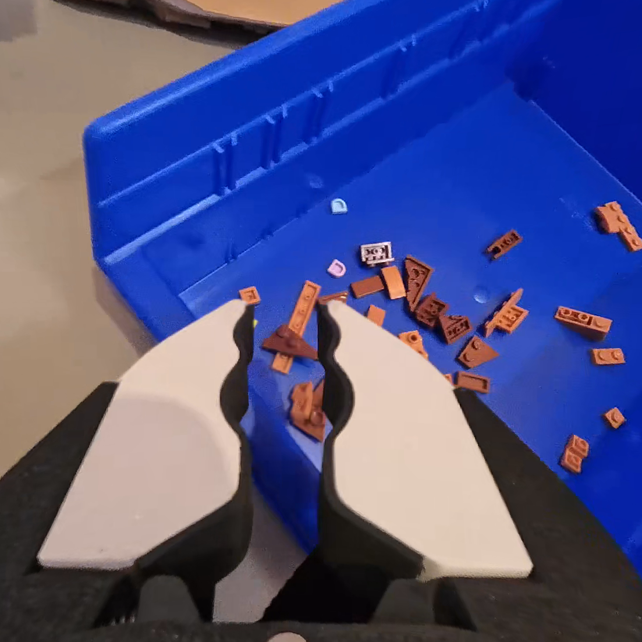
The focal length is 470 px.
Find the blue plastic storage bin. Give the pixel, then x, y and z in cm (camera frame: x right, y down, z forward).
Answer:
(425,69), at (4.7, -11.6, 22.8)

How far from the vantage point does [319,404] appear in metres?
0.215

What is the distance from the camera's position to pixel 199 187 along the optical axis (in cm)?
17.3

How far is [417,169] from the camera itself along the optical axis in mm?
274

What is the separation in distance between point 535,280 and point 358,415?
0.681 ft

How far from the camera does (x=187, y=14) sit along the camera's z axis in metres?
0.266

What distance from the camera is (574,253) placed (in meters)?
0.274

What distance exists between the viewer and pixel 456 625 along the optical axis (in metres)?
0.061

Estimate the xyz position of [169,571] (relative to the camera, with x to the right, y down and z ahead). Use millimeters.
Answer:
(-21, 35, 63)

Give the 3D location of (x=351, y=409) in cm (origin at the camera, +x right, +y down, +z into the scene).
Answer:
(0.5, 1.7, 9.0)

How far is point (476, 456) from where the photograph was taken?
0.082 m

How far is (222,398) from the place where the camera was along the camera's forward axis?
9.0 cm
